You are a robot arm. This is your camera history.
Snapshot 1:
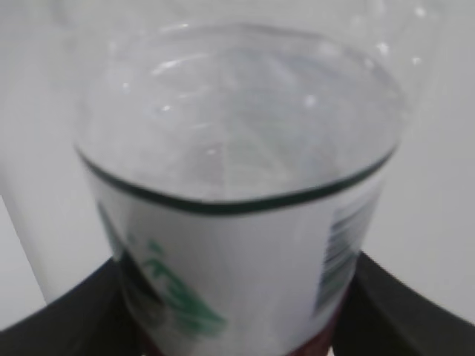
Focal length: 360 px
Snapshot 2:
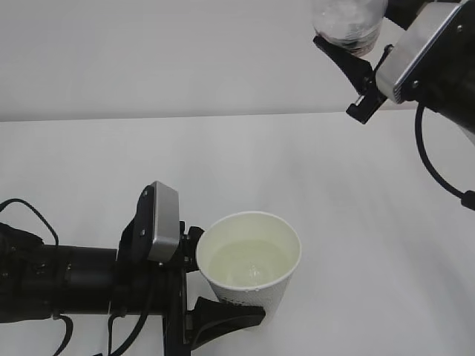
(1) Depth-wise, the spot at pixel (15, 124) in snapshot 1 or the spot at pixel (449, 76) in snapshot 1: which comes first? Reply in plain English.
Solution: The spot at pixel (449, 76) in snapshot 1.
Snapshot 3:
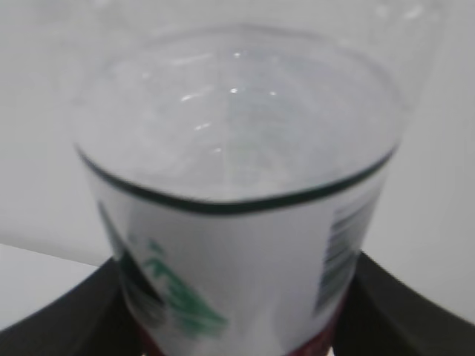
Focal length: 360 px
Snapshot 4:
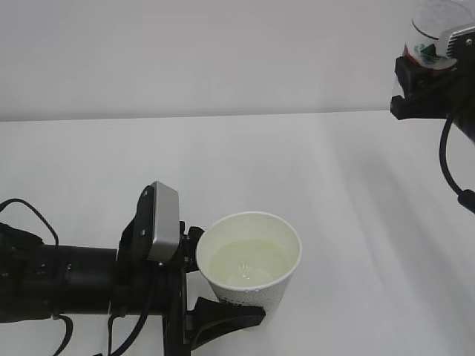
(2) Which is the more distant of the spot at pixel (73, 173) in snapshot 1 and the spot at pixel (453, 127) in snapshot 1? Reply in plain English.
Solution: My answer is the spot at pixel (73, 173) in snapshot 1.
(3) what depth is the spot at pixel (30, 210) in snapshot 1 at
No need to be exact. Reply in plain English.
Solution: Roughly 54 centimeters from the viewpoint.
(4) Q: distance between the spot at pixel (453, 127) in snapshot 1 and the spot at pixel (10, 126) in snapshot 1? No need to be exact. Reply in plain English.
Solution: Roughly 57 centimeters.
